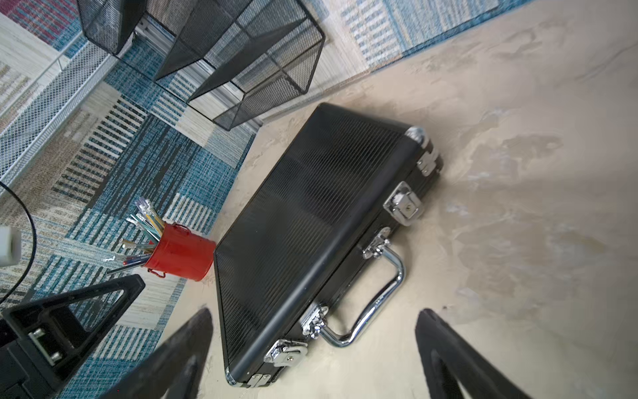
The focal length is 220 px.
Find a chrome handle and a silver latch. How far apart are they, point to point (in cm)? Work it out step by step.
Chrome handle: at (315, 327), depth ≈ 22.0 cm
Silver latch: at (404, 205), depth ≈ 20.5 cm
Gap in the image plane ≈ 13.8 cm
Depth gap = 22.0 − 20.5 = 1.5 cm
Total distance = √(gap in the image plane² + depth gap²) = √(13.8² + 1.5²) = 13.9 cm
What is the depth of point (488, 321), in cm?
16.3
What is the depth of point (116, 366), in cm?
54.2
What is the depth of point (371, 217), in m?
0.206
